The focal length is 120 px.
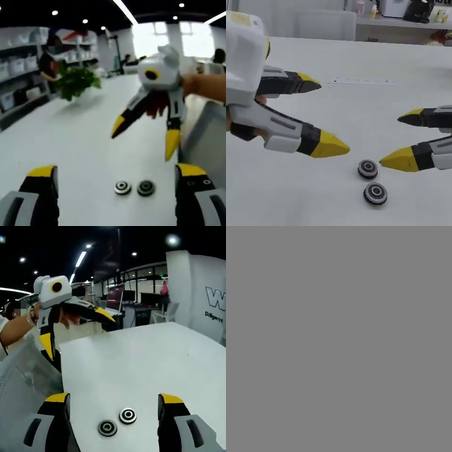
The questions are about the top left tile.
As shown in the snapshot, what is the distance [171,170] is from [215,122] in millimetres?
177

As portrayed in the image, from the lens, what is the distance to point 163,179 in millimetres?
273

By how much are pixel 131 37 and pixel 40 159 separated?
211.57 inches

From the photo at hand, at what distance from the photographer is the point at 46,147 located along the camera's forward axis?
1.595ft

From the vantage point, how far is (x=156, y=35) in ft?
13.370

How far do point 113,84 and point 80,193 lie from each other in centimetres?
130.8

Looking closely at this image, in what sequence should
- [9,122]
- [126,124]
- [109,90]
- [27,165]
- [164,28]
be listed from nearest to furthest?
[126,124] < [27,165] < [109,90] < [9,122] < [164,28]

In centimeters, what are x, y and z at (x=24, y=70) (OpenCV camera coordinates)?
(-162.9, -76.2, 174.0)

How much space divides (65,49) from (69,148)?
135.45 inches

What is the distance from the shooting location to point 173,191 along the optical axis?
9.15 inches

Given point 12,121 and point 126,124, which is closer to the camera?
point 126,124

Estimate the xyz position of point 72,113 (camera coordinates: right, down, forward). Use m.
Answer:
(-0.280, 0.001, 0.822)

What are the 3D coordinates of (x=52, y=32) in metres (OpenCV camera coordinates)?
(-1.756, -2.280, 2.682)

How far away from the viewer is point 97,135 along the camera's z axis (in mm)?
526

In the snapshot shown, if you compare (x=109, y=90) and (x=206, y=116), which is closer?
(x=206, y=116)

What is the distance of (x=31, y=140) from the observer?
55.3 cm

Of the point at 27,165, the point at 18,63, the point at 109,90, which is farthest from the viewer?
the point at 18,63

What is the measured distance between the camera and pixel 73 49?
3279 mm

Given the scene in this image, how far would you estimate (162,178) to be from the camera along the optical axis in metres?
0.280

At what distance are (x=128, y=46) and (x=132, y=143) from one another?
16.955ft

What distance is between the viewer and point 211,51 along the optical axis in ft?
11.000

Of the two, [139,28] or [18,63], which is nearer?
[18,63]

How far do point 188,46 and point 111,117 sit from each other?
5072 mm
